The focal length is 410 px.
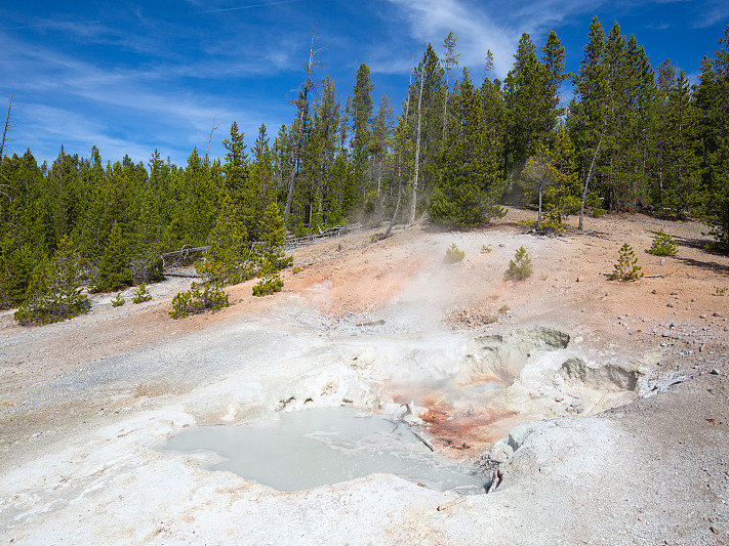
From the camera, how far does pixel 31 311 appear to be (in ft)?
63.3

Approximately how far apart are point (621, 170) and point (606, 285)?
69.4ft

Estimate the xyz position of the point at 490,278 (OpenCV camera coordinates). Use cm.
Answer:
(577, 23, 1877)

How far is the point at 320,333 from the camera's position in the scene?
605 inches

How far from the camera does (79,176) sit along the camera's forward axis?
184ft

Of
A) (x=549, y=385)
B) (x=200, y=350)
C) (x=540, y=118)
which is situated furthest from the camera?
(x=540, y=118)

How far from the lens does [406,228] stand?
101 feet

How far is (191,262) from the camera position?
3542 cm

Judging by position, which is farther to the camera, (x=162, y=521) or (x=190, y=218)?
(x=190, y=218)

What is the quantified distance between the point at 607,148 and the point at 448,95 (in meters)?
30.7

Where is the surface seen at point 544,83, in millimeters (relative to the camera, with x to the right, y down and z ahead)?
(15205, -16007, 34589)

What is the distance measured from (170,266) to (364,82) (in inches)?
1888

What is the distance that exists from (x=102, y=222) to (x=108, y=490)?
29.3 meters

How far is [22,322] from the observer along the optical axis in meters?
19.3

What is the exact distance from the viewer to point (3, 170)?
38.6 metres

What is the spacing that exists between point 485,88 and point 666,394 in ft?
149

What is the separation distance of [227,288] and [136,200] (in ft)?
64.0

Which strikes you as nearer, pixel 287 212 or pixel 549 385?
pixel 549 385

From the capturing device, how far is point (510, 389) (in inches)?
431

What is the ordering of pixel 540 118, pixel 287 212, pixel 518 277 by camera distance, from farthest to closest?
pixel 287 212
pixel 540 118
pixel 518 277

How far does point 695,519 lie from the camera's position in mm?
5073

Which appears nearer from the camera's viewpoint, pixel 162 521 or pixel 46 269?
pixel 162 521

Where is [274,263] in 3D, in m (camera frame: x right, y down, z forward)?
(-5.29, -0.54, 23.78)
